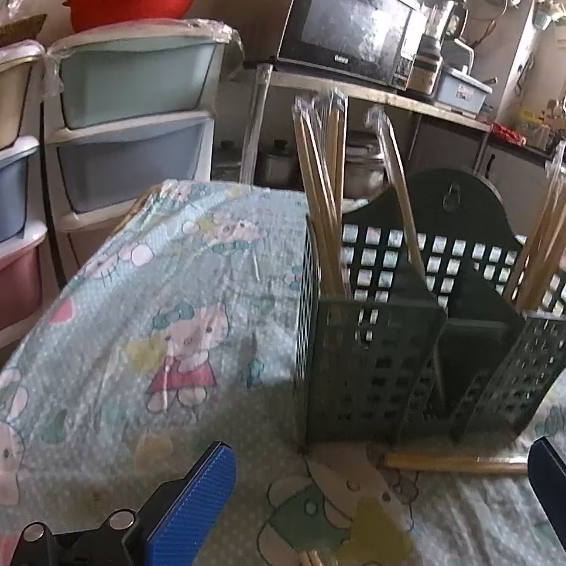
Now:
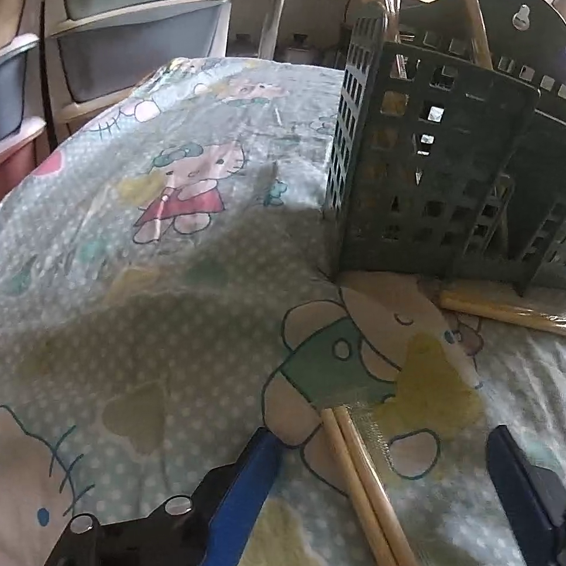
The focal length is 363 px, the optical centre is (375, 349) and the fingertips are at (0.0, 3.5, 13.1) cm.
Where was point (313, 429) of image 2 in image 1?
[298, 564]
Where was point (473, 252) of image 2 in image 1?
[413, 417]
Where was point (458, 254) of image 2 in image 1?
[399, 424]
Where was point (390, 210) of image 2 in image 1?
[341, 394]
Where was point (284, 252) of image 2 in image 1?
[265, 432]
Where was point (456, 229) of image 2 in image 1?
[394, 407]
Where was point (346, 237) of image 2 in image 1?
[309, 421]
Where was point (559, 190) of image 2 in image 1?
[479, 365]
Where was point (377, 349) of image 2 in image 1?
[335, 506]
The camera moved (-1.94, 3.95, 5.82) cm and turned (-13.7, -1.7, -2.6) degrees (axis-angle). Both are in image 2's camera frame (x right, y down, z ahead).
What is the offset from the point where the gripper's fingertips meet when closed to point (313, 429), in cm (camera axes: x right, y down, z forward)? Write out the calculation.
Match in image 1: (298, 564)
Lens distortion: too large to triangulate
Depth by eye: about 11.8 cm
Right of the camera = (x - centre x) * depth / focal length = (313 - 375) * 11.8 / 363 = -2.0 cm
Down from the camera = (y - centre y) * depth / focal length = (429 - 349) * 11.8 / 363 = 2.6 cm
Offset = (right, down, depth) - fingertips = (-2.0, 2.6, 11.8) - (0.0, 3.5, 13.1) = (-2.0, -0.9, -1.3) cm
Between the fingers? maybe
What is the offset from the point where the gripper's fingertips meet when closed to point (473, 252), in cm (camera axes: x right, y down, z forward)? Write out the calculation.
Match in image 1: (413, 417)
Lens distortion: too large to triangulate
Depth by eye: about 17.1 cm
Right of the camera: about 4.8 cm
Down from the camera: about -4.8 cm
Offset = (right, down, depth) - fingertips = (4.8, -4.8, 17.1) - (0.0, 3.5, 13.1) = (4.8, -8.3, 4.0) cm
Between the fingers? no
